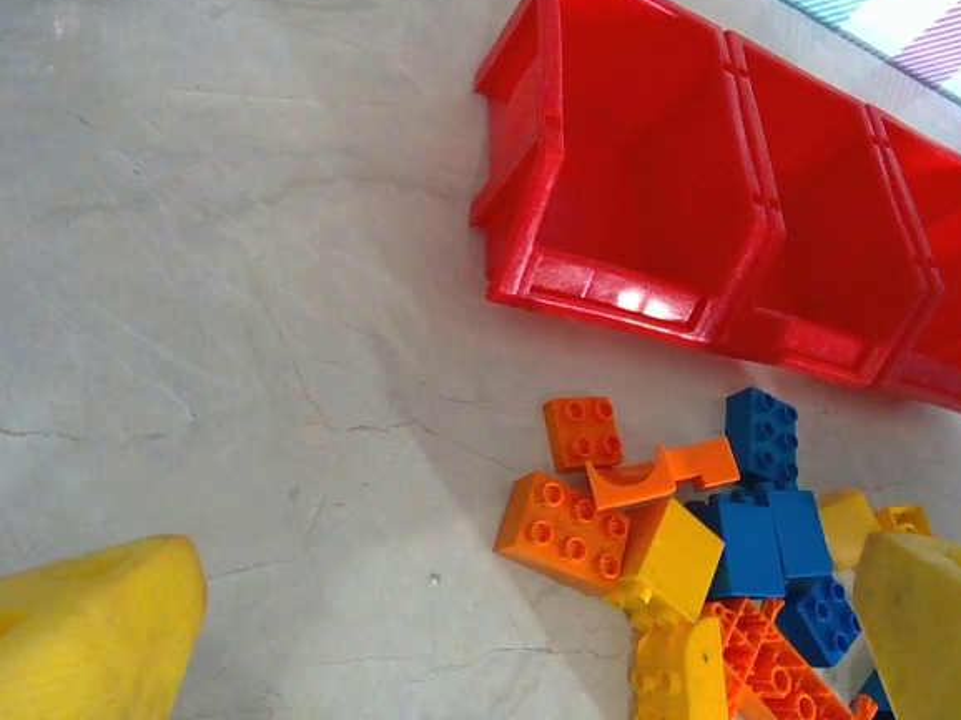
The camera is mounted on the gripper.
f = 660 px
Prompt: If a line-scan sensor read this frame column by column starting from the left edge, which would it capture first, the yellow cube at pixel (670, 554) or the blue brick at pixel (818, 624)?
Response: The yellow cube.

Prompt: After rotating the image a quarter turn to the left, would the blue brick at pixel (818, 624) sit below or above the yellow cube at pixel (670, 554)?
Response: Above.

